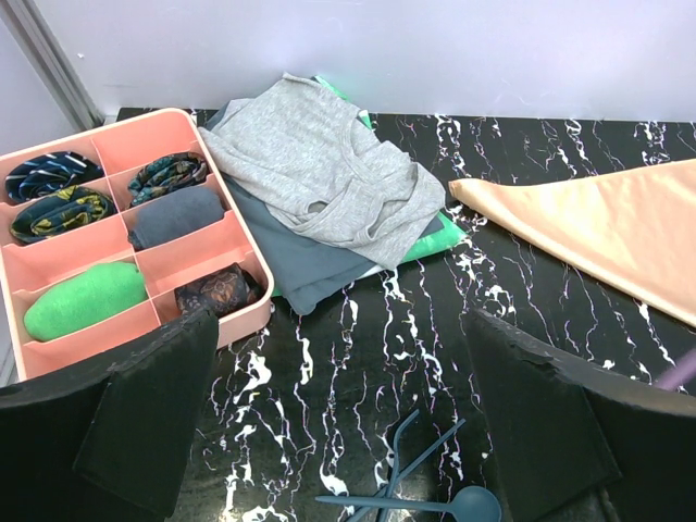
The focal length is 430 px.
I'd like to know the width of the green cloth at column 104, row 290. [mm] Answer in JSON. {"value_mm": 51}
